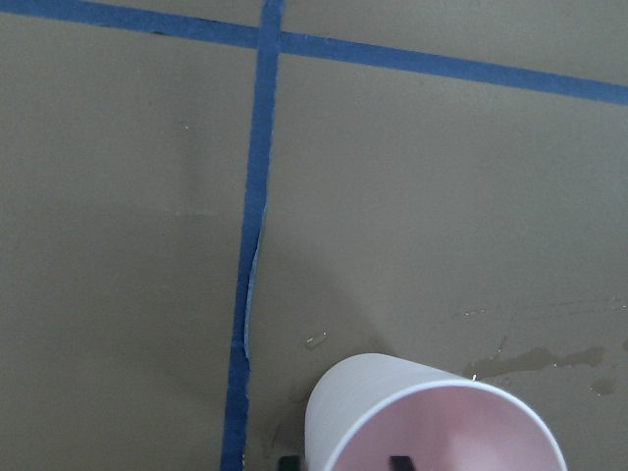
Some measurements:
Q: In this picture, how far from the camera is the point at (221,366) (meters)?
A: 0.195 m.
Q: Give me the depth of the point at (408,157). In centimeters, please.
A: 21.1 cm.
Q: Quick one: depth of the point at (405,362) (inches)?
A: 7.3 in.
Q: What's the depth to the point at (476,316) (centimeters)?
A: 21.4 cm.
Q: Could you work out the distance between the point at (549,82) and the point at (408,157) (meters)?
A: 0.083 m.
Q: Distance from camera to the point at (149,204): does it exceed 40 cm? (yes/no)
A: No.
